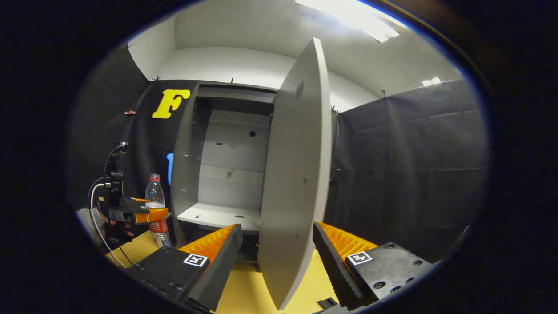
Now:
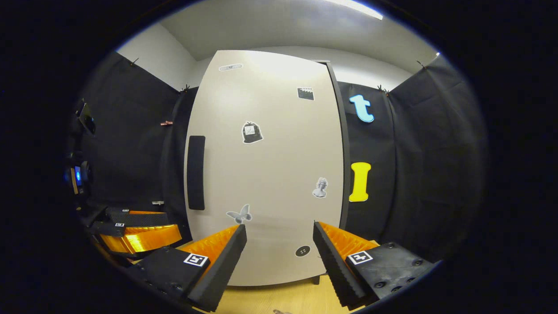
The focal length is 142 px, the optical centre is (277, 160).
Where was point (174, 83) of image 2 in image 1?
[147, 72]
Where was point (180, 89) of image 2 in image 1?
[151, 79]
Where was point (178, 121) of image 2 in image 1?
[140, 112]
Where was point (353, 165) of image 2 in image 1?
hidden
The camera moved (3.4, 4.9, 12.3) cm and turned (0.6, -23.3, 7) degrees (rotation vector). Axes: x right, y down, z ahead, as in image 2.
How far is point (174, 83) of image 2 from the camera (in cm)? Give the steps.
Same point in image 1: (147, 72)
Lens distortion: too large to triangulate
Estimated depth ≈ 84.1 cm
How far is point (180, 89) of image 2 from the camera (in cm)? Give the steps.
Same point in image 1: (151, 79)
Lens distortion: too large to triangulate
Estimated depth ≈ 92.0 cm
